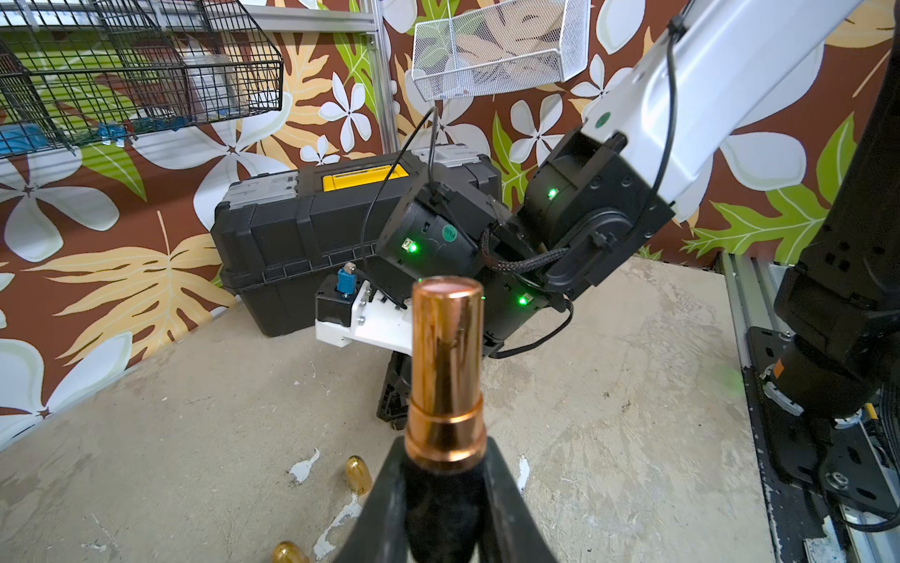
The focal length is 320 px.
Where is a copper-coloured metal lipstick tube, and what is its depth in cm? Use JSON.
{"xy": [445, 440], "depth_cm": 6.9}
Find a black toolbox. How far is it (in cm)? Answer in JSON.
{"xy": [286, 229], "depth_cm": 40.1}
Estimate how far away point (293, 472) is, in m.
0.315
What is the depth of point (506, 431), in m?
0.333
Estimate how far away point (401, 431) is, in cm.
34.2
